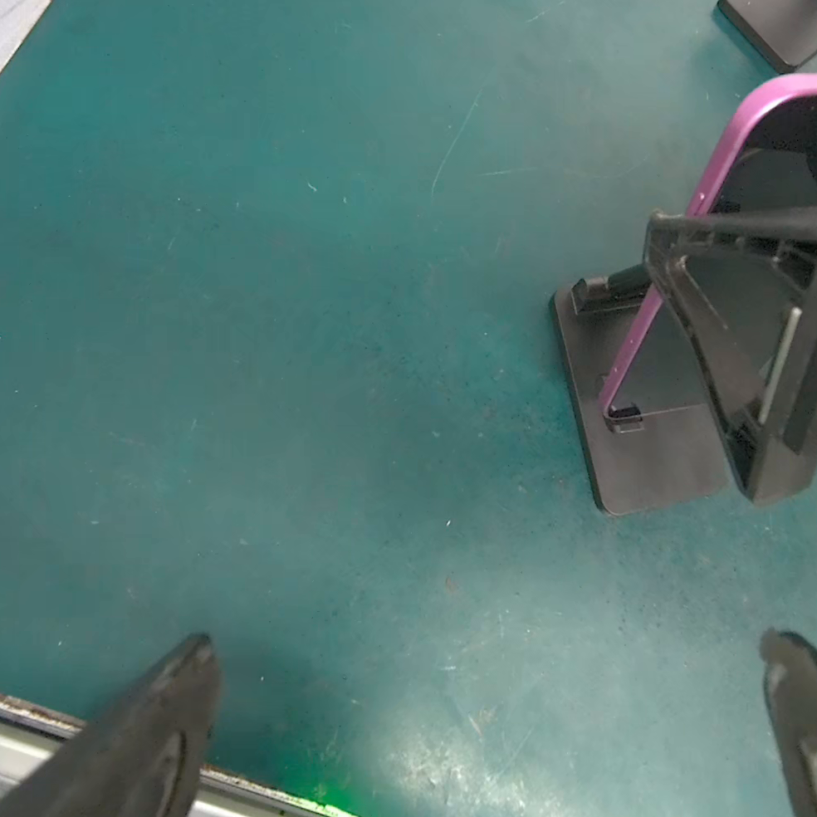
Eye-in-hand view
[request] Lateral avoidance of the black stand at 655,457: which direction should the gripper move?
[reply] left
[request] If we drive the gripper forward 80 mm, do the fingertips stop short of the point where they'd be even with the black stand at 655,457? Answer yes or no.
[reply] yes
